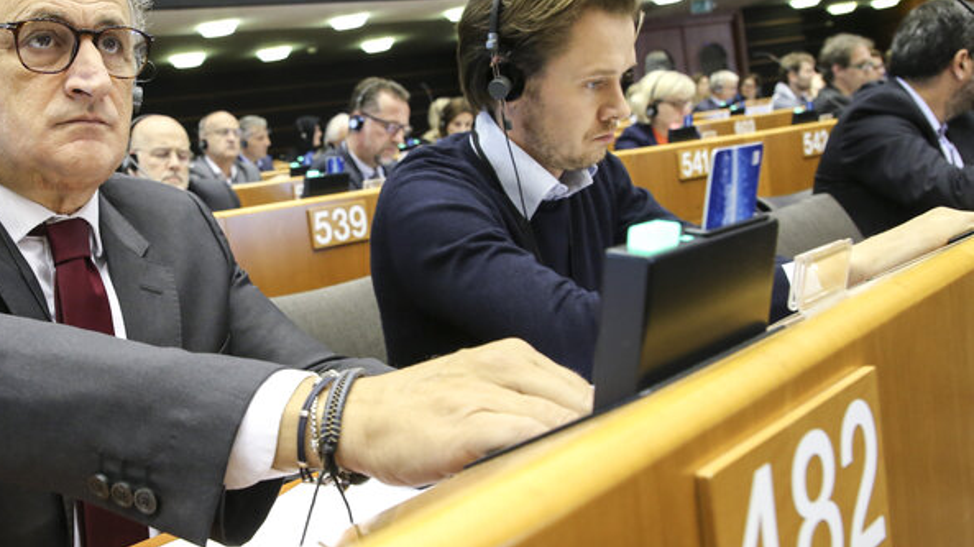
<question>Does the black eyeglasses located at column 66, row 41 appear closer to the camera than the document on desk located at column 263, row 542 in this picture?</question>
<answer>nope</answer>
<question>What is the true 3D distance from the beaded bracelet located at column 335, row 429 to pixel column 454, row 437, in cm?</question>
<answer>They're about 8.1 cm apart.</answer>
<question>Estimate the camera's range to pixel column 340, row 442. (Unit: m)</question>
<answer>0.725 m or so.</answer>
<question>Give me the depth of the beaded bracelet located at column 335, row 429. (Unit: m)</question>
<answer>It's 0.726 m away.</answer>
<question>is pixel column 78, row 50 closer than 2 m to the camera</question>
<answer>yep</answer>
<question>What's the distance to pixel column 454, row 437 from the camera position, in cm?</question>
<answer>Estimated at 67.0 cm.</answer>
